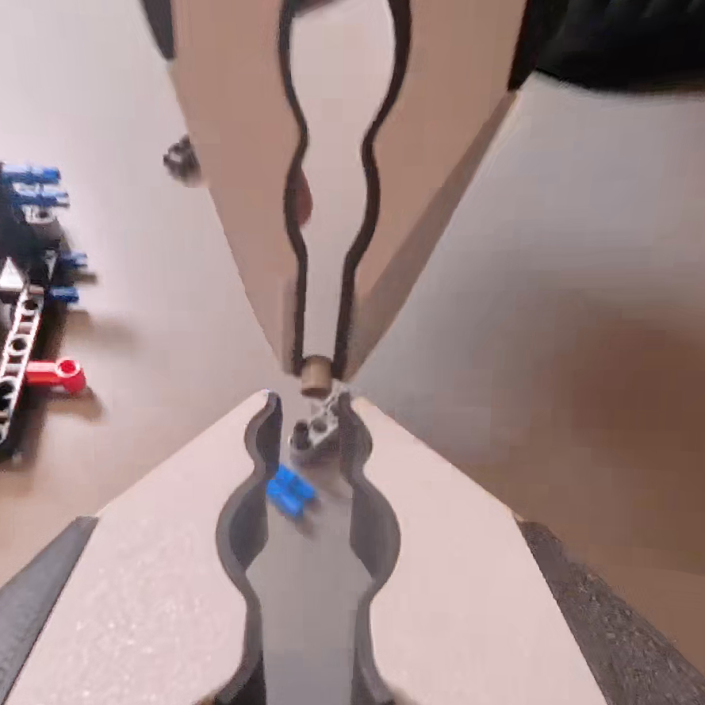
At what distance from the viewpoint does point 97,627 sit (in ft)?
0.233

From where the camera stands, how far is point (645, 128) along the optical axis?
30.3 centimetres

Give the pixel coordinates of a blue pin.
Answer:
(290, 488)

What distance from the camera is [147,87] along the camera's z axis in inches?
11.32

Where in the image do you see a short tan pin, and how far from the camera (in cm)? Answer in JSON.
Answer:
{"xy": [316, 369], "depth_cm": 14.6}

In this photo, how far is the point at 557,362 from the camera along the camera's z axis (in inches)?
8.69

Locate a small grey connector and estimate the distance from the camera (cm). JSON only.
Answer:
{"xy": [316, 431], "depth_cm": 19.4}

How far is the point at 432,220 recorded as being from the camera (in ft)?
0.440
